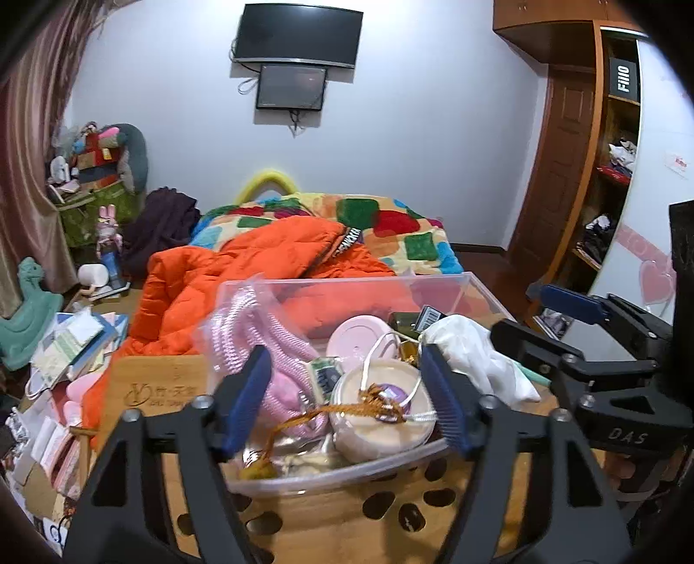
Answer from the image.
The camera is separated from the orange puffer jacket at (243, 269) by 313 mm.
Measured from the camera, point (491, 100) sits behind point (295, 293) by 1275 mm.
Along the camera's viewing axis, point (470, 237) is 2235 mm out.
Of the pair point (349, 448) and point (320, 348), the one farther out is point (320, 348).
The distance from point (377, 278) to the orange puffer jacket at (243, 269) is 171 mm.
